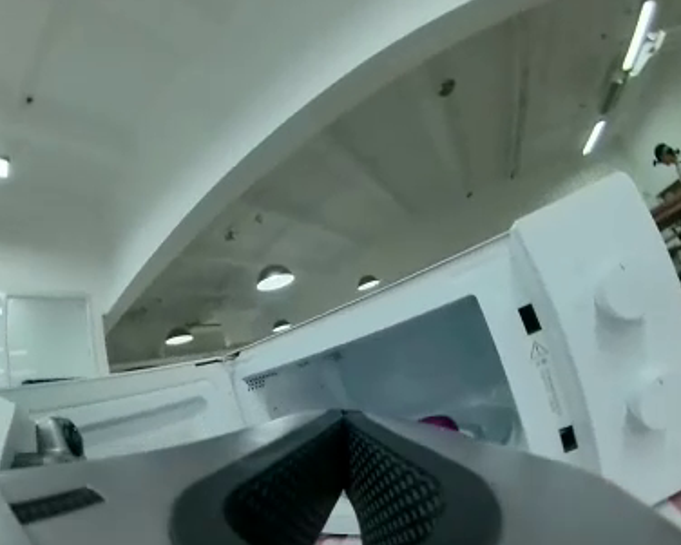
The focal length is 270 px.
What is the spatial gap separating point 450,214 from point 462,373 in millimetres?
4979

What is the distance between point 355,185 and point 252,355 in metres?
3.713

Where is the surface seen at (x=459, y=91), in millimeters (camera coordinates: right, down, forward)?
(1272, -1981, 2525)

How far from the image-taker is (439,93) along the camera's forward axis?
7.809 feet

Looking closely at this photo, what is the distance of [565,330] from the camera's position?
144 millimetres

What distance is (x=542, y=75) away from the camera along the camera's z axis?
2.373 metres

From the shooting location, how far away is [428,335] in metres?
0.464

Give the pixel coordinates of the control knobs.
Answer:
(616, 299)

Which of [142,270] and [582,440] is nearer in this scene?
[582,440]

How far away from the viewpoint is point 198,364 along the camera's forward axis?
280 millimetres

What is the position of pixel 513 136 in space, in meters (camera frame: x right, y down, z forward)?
(2.541, -2.034, 3.406)

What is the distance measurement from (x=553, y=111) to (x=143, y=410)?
191.57 inches

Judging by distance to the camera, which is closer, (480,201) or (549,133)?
(549,133)

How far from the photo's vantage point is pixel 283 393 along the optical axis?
14.33 inches

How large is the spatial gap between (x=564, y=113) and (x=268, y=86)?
4.177m

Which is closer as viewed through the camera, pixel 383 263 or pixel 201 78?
pixel 201 78

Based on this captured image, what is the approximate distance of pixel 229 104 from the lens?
165.2 centimetres

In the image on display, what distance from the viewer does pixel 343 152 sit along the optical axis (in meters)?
3.092
